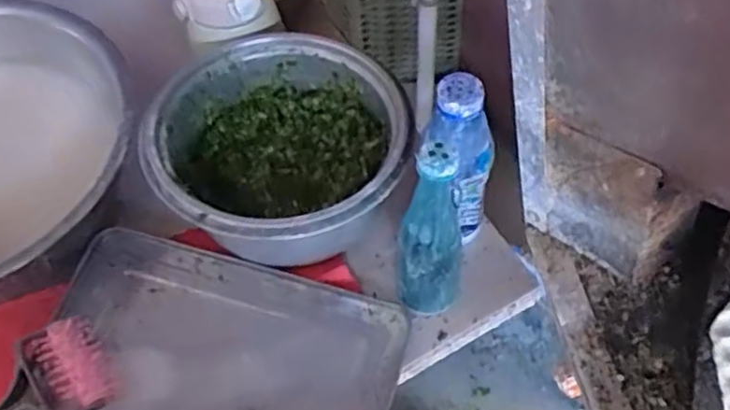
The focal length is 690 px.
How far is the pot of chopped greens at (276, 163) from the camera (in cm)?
71.7
